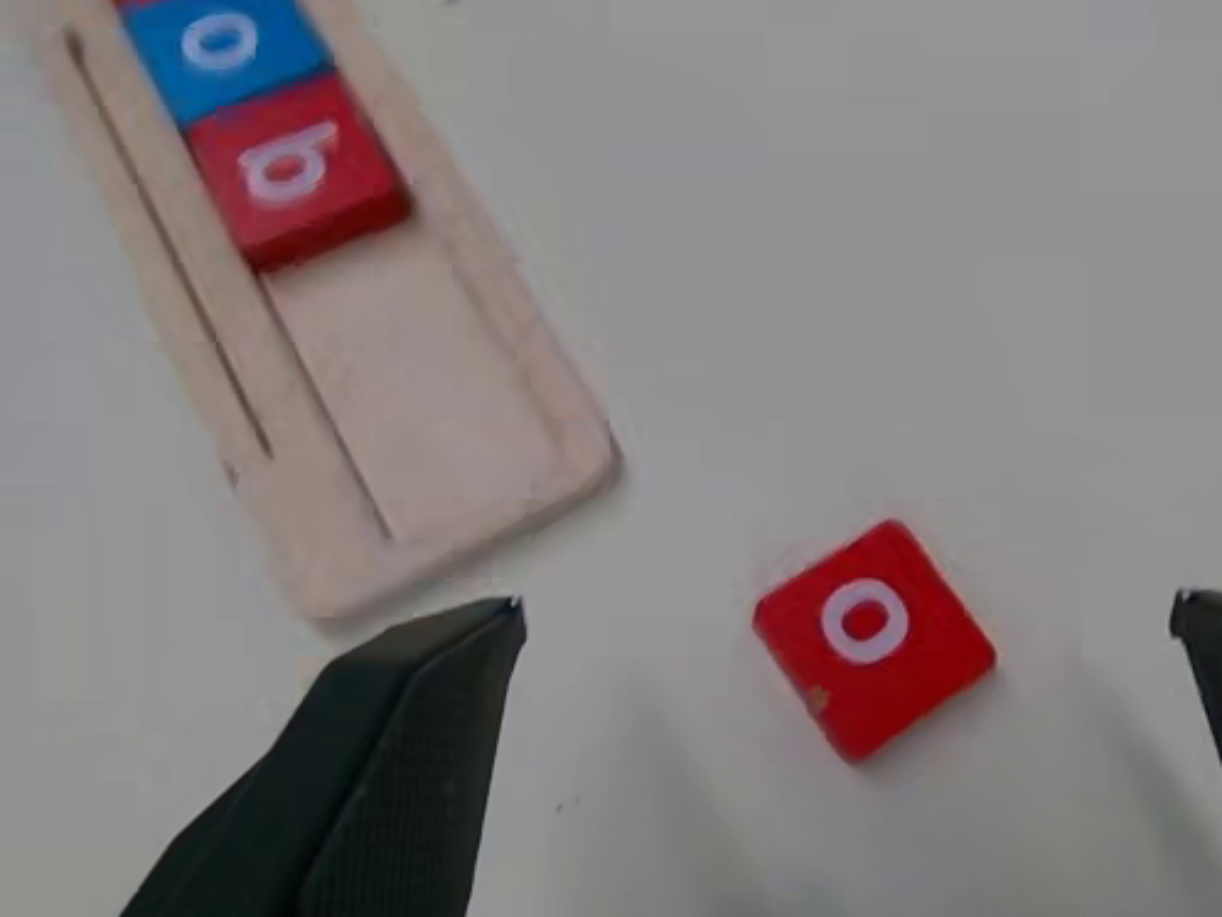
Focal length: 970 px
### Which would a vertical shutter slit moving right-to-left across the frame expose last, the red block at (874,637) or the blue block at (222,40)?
The blue block

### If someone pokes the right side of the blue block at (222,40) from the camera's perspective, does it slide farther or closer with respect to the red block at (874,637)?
Farther

